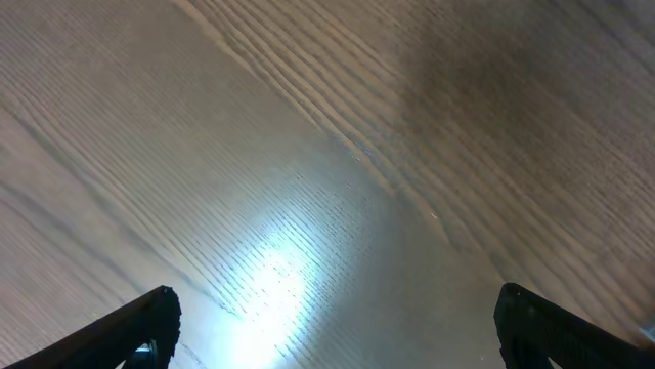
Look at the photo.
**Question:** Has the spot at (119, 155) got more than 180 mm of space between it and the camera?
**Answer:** yes

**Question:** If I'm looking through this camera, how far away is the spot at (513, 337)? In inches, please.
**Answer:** ~3 in

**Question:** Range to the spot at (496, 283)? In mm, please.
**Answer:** ~277 mm

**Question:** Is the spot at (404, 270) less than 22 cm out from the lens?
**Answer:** no

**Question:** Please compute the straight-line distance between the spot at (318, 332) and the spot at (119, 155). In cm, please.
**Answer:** ~25 cm

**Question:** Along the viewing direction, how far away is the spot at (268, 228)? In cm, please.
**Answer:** ~30 cm

